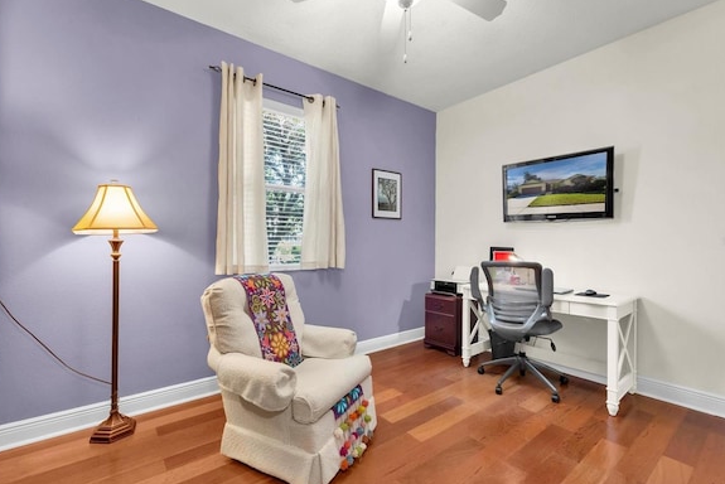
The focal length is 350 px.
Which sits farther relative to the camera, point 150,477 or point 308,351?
point 308,351

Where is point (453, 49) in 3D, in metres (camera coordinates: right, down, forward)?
(0.74, -1.56, 2.83)

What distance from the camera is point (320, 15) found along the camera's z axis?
2415 millimetres

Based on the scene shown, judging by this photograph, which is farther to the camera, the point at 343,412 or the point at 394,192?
the point at 394,192

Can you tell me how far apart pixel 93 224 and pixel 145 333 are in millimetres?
850

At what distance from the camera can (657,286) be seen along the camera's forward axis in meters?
2.52

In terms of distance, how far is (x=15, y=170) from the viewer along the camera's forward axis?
76.2 inches

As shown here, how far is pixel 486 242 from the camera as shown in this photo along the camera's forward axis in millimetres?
3619

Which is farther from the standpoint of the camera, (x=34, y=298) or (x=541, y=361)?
(x=541, y=361)

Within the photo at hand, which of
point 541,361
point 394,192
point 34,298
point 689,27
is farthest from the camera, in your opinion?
point 394,192

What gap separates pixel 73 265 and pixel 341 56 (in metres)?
2.45

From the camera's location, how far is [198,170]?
2.54 m

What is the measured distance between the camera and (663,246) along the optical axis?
2.49 meters

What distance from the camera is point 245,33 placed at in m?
2.65

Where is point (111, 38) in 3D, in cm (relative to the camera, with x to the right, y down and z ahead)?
(-157, -128, 220)

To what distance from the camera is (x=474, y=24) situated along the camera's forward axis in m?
2.49

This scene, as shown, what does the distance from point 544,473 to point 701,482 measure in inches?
27.8

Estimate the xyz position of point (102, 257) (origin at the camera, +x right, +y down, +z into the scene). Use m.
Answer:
(-1.62, 0.10, 2.19)

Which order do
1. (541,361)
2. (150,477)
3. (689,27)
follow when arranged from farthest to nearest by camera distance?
(541,361) → (689,27) → (150,477)

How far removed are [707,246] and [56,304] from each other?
4.10 meters

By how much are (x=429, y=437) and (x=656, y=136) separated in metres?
2.62

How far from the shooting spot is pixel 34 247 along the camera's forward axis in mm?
1991

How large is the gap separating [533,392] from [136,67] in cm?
357
